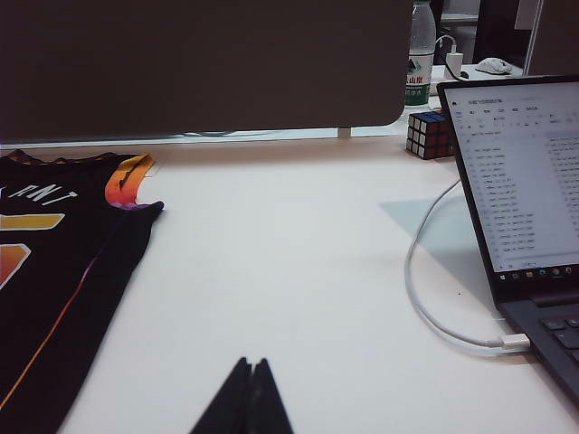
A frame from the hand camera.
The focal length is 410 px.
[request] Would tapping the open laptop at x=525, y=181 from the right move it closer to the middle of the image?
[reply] Yes.
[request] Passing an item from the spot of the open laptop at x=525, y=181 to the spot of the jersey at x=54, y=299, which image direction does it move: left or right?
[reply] Left.
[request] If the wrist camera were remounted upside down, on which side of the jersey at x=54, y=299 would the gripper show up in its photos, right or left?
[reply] Left.
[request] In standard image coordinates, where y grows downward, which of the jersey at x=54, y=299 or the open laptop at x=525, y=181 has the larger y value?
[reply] The jersey.
